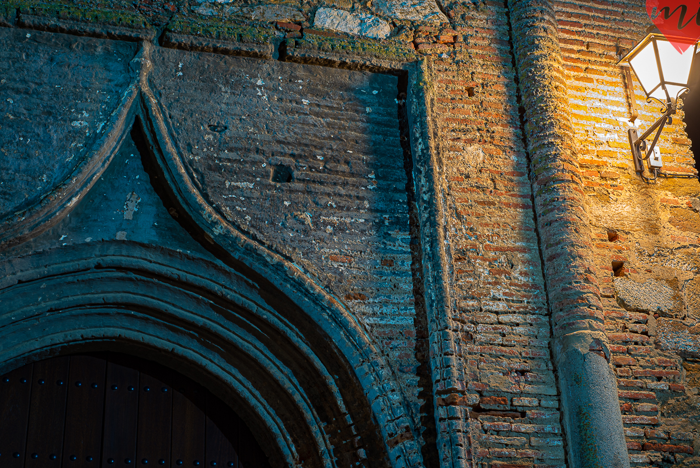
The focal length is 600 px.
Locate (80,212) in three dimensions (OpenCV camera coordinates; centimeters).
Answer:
(-143, -11, 316)

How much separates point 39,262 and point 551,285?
2726 mm

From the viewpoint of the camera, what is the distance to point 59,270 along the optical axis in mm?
3005

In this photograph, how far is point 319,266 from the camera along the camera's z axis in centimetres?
327

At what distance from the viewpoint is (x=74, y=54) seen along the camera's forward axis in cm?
345

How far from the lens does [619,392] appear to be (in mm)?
3273

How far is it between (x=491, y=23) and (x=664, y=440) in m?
2.79

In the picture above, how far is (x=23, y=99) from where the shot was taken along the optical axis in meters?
3.27

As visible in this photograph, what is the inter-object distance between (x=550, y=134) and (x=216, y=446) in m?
2.66

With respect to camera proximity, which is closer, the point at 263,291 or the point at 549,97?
the point at 263,291

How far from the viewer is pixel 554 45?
4015 mm

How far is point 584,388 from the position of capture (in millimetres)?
3047

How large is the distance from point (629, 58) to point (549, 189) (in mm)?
1358

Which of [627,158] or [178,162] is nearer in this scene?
[178,162]

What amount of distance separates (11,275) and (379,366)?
189 cm

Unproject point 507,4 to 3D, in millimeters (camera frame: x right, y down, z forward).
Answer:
(1096, -1598, 4228)

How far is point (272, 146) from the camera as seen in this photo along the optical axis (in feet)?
11.5

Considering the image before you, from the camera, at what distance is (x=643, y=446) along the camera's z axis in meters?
3.17

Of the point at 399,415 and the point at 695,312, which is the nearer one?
the point at 399,415

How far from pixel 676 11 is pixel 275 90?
296cm

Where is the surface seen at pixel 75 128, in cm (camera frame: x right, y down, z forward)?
(-151, -58, 326)
